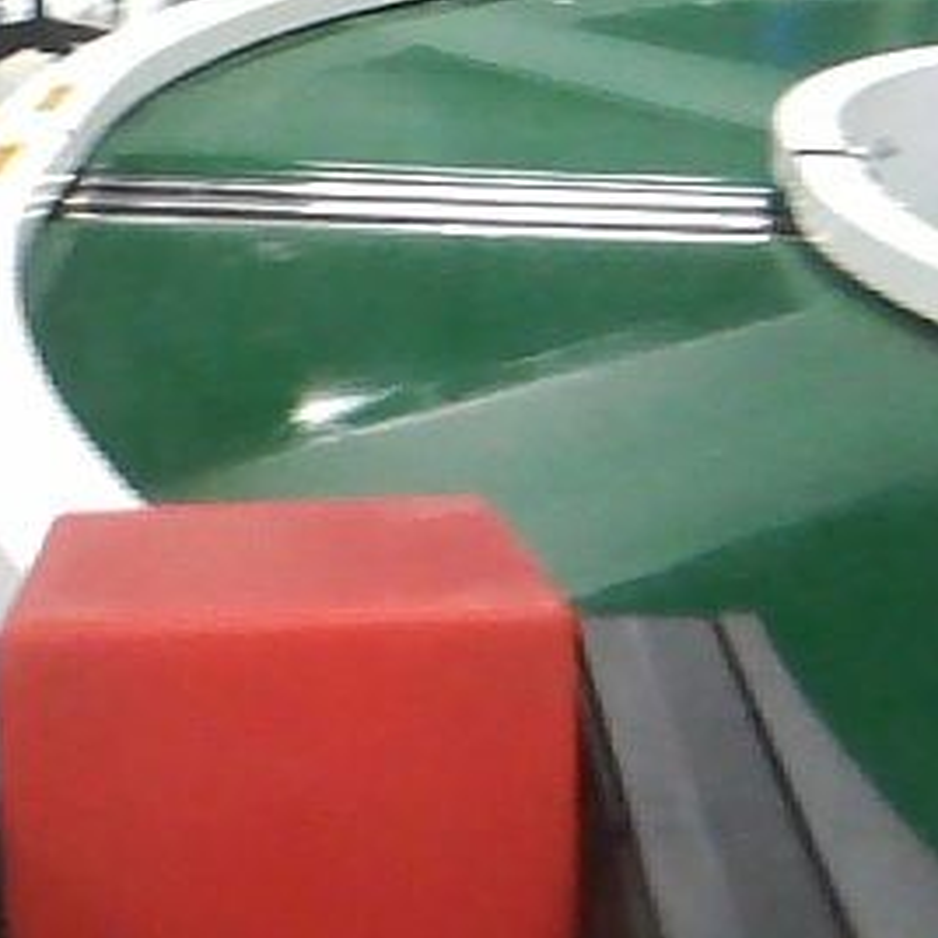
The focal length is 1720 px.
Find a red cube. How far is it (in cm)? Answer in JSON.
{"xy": [285, 831], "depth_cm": 10.4}
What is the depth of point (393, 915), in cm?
10.5
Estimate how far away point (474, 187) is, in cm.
120.7
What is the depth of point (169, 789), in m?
0.102
